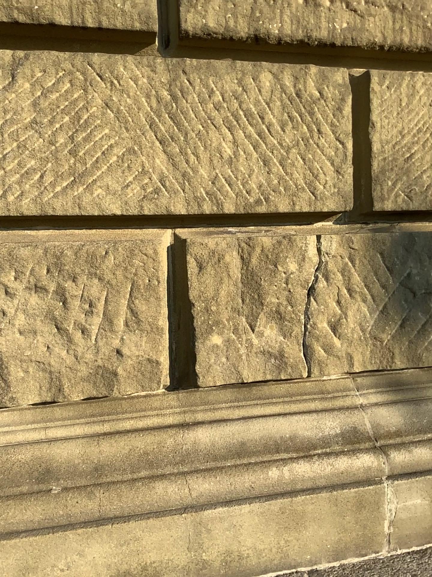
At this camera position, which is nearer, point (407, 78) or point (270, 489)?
point (270, 489)

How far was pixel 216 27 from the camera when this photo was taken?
138cm

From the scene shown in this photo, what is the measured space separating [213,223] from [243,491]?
0.80 metres

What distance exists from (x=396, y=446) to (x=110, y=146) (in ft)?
4.04

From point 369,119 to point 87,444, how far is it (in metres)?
1.32

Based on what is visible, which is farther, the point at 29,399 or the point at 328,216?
the point at 328,216

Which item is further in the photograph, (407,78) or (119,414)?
(407,78)

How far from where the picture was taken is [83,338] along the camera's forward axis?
52.2 inches

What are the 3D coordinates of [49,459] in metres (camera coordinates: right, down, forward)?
(-0.46, 0.49, 1.32)

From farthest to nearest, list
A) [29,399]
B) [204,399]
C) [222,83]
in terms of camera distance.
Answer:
[204,399], [222,83], [29,399]

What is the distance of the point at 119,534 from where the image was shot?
4.15 feet

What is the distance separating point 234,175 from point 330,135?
342 mm

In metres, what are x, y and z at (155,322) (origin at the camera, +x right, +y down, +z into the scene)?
(-0.17, 0.12, 1.38)

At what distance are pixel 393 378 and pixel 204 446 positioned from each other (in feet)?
2.27

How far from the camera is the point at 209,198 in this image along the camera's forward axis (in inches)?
54.6

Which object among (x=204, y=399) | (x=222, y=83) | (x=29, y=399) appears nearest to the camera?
(x=29, y=399)

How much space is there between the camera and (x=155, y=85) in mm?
1347

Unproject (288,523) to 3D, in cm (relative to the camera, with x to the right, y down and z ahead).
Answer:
(21, 69, 137)

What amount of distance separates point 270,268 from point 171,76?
62cm

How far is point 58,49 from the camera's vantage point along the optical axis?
1.32 metres

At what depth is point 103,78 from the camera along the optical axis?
131cm

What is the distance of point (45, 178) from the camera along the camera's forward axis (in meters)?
1.29

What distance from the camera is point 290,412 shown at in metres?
1.52
